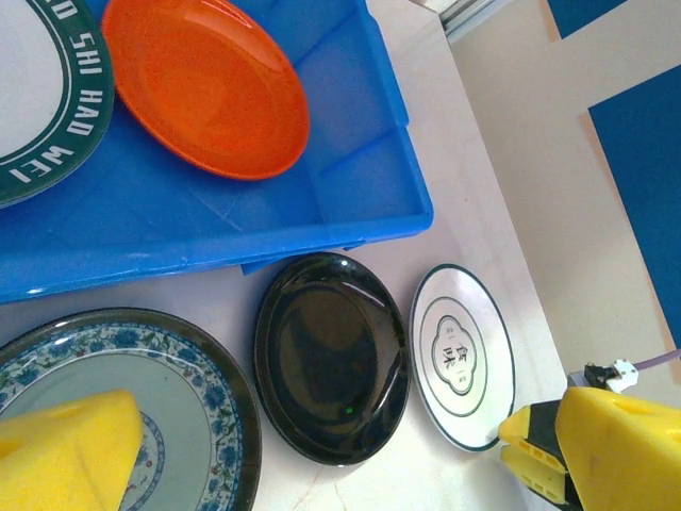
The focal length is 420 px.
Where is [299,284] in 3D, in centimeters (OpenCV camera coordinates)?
(-3.0, 2.1, 29.9)

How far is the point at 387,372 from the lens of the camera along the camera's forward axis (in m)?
0.34

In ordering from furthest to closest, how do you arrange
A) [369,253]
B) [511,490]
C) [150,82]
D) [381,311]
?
[511,490] > [369,253] > [381,311] > [150,82]

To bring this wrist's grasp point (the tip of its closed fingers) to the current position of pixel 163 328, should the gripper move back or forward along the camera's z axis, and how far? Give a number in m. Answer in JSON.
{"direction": "forward", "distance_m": 0.134}

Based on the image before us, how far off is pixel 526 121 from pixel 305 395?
1.909ft

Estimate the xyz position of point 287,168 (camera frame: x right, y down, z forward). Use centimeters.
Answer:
(-3.9, -6.3, 30.5)

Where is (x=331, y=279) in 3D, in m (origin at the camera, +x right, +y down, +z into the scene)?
(-0.007, 0.019, 0.321)

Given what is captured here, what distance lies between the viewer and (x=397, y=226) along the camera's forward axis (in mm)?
258

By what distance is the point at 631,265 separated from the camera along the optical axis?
0.59m

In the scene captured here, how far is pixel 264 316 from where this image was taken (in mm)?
271

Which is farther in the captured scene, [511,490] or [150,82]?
[511,490]

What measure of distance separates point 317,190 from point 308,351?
13.1 centimetres

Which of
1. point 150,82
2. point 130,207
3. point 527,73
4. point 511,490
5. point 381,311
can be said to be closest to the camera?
point 130,207

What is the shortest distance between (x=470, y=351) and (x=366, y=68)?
0.30 meters

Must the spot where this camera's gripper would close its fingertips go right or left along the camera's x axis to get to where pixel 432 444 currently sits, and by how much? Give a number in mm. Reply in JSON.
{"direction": "right", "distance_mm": 79}

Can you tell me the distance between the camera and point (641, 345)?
1.967 ft

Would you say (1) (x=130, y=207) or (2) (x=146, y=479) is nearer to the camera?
(2) (x=146, y=479)

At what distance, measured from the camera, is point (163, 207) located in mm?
255

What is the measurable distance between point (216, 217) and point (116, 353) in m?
0.10

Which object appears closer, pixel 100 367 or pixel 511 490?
pixel 100 367

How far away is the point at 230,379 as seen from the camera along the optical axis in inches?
9.65

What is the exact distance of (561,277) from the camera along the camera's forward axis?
0.66 m

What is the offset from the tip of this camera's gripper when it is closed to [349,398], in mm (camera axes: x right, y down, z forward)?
(5, 72, 216)

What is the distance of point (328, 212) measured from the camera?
340 mm

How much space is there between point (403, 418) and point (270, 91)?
29.0cm

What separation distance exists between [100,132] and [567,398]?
0.770 feet

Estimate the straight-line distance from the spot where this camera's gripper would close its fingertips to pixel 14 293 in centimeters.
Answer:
10.4
